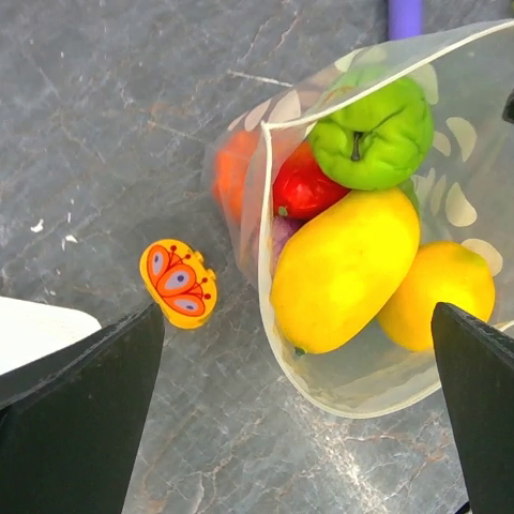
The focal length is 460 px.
Operator: In a left-to-right mirrored copy of this picture, which half holds the yellow mango: left or right?
A) right
B) left
Robot: B) left
Operator: In a coordinate system for this image where y increases upward, would the yellow mango get a higher y value than the red chili seen at x=305, y=187?
A) no
B) yes
Robot: A) no
